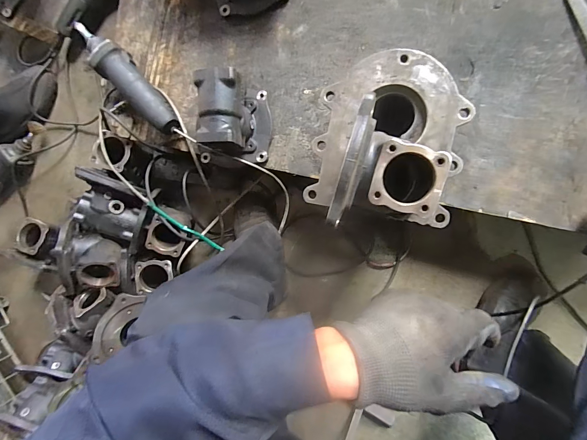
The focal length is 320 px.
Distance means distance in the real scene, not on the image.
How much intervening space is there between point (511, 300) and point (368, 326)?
1.731 feet

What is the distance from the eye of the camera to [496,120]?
560 mm

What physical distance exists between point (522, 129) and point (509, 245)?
0.856 ft

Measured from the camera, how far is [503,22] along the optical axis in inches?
21.75

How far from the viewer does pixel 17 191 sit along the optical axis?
951 mm

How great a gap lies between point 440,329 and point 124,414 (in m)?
0.251

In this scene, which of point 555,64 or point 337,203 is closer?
point 337,203

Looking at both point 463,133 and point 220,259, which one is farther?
point 463,133

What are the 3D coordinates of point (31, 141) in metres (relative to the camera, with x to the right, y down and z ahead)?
(-0.728, -0.218, 0.903)

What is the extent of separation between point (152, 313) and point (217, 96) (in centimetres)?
37.1

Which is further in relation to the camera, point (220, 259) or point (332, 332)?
point (220, 259)

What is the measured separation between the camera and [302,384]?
0.826 feet

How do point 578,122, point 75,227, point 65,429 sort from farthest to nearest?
point 75,227
point 578,122
point 65,429

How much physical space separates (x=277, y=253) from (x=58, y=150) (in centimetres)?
72.5

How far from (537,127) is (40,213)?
1.226 metres

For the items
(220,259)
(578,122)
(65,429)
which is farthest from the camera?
(578,122)

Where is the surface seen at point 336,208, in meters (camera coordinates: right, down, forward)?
(0.043, -0.011, 0.322)

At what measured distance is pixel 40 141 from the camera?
3.013 ft

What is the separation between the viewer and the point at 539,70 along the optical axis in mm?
547

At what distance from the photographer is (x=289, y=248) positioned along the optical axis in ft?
2.600

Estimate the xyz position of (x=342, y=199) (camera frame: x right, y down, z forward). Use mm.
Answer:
(48, -20, 321)

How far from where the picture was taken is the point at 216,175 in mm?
789

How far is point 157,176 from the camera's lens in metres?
0.803
